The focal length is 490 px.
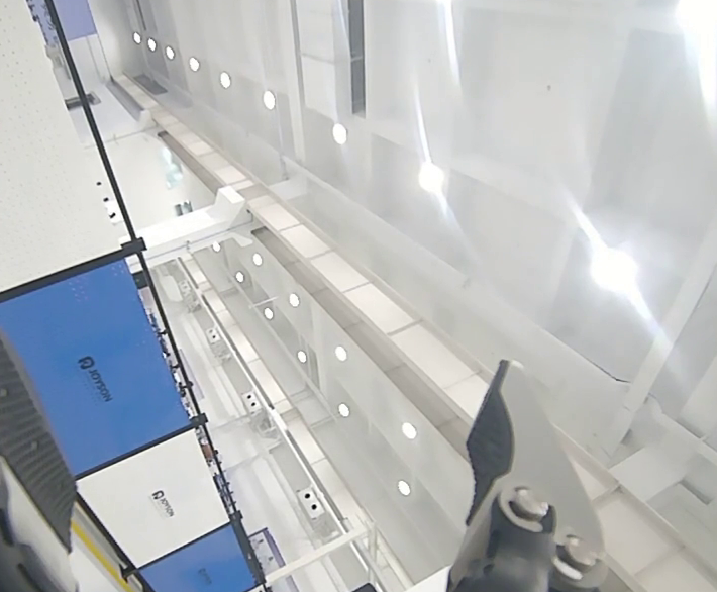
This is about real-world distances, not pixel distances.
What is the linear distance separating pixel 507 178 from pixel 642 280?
2.351 m

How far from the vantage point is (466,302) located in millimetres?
9474

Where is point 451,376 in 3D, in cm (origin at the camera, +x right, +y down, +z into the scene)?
(166.6, 145.9, 913.4)

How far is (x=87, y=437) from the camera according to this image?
2.942 m

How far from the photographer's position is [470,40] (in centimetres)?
769.6

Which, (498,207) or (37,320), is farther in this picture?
(498,207)

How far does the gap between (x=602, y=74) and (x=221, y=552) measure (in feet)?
22.709

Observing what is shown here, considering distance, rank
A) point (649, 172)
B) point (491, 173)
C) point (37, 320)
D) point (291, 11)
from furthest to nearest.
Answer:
point (291, 11) → point (491, 173) → point (649, 172) → point (37, 320)

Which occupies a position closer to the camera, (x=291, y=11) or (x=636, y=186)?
(x=636, y=186)

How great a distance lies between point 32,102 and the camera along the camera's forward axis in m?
1.913

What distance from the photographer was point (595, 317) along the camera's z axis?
779.7 cm

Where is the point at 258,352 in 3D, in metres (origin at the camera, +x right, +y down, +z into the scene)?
(-2.627, 1.488, 12.742)

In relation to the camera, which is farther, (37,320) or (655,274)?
(655,274)

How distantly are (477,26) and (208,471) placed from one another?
23.101 feet

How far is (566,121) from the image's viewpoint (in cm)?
702.5

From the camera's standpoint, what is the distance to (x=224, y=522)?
13.974ft

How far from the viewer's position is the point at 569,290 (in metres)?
7.991

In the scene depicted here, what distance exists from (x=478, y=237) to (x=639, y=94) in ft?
10.721

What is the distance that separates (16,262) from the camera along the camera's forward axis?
7.113 feet

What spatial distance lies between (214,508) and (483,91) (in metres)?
6.910

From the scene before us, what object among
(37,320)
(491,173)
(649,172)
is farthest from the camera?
(491,173)

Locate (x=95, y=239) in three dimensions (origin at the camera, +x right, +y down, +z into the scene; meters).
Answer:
(-1.362, -0.311, 2.354)

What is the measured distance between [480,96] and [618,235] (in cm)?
283.2
